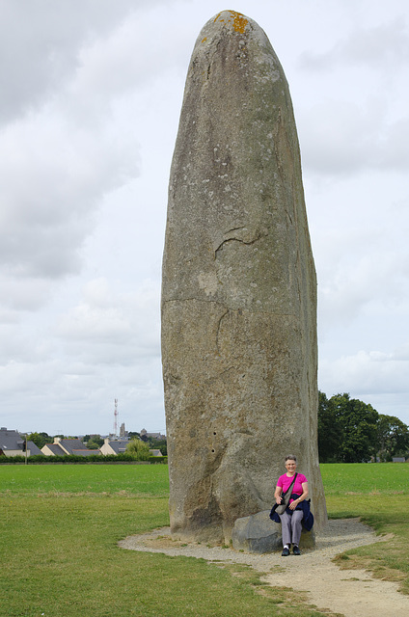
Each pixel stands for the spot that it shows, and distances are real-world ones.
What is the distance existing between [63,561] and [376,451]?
73.5 meters

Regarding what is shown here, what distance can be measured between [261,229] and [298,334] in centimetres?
184

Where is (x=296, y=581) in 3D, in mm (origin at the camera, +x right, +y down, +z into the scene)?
(1062, 3152, 7426)

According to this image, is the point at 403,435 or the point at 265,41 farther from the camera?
the point at 403,435

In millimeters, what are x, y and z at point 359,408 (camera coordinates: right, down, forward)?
(15326, 9883, 63781)

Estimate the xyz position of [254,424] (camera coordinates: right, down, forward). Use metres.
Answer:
(0.78, 1.84, 10.17)

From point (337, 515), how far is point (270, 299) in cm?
591

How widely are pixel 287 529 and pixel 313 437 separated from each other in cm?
305

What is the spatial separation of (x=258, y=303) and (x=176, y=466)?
9.93ft

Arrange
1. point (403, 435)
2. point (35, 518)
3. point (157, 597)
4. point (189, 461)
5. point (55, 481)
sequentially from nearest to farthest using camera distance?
point (157, 597) → point (189, 461) → point (35, 518) → point (55, 481) → point (403, 435)

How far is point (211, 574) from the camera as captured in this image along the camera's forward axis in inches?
310

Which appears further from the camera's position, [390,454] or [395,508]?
[390,454]

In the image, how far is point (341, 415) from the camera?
208ft

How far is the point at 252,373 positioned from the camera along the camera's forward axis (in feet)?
33.8

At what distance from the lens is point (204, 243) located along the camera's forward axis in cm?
1094

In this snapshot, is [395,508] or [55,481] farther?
[55,481]

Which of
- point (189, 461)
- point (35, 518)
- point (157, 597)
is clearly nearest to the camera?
point (157, 597)

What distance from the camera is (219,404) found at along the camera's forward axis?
10359mm

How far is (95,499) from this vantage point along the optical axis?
58.3 ft

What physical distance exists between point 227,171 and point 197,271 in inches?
71.4

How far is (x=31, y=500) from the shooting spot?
17.5 m

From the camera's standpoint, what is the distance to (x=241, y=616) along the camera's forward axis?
6.02 metres

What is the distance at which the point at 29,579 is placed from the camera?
7.76 meters
